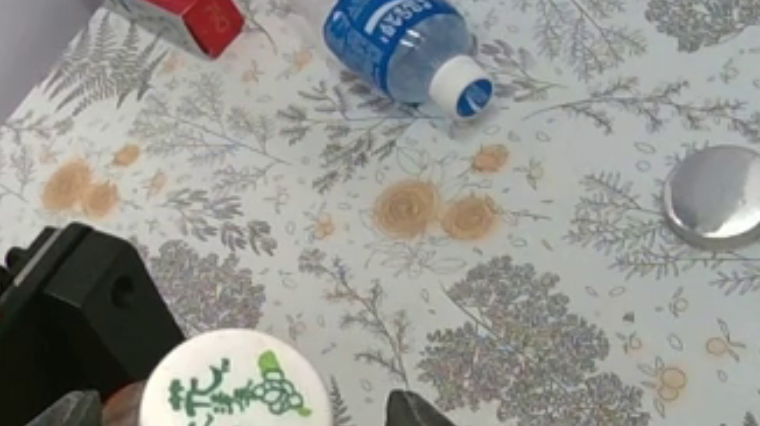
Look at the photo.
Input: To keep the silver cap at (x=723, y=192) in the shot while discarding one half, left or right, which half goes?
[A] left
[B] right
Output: [A] left
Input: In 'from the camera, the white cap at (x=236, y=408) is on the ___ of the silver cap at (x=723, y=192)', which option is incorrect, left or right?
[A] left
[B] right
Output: [B] right
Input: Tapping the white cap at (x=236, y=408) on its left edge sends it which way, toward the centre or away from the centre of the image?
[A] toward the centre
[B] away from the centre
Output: [A] toward the centre
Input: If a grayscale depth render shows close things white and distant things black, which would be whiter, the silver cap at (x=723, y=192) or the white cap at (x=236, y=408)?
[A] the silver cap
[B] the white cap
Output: [B] the white cap
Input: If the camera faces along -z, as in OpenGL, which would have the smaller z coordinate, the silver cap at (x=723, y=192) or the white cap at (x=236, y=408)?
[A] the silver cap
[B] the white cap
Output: [A] the silver cap
